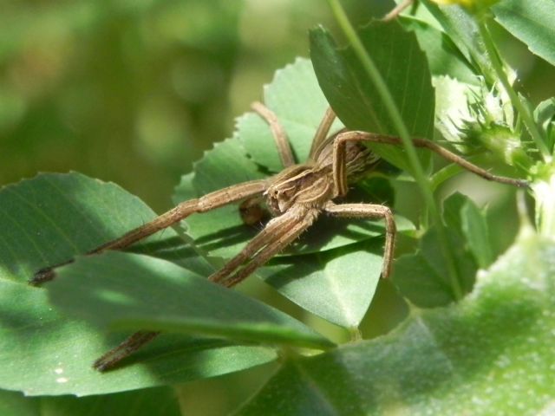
[request] From where the camera stands, is the surface at column 453, row 321 or the surface at column 326, row 155 closer?
[reply] the surface at column 453, row 321
[request] From where the camera stands, is the broad green leaf at pixel column 167, row 301 or the surface at column 319, row 217 closer?
[reply] the broad green leaf at pixel column 167, row 301
[request] From where the camera stands, is the surface at column 197, row 195 or the thin green stem at pixel column 511, row 90 closer?
[reply] the thin green stem at pixel column 511, row 90
[request] From the surface at column 453, row 321, how far is the thin green stem at pixel column 511, row 90? Roughly is fine.
[reply] 2 cm
[request] Give an estimate of the distance between the surface at column 326, row 155 and the broad green leaf at pixel column 167, row 301. Roughly is fine.
[reply] 4 cm
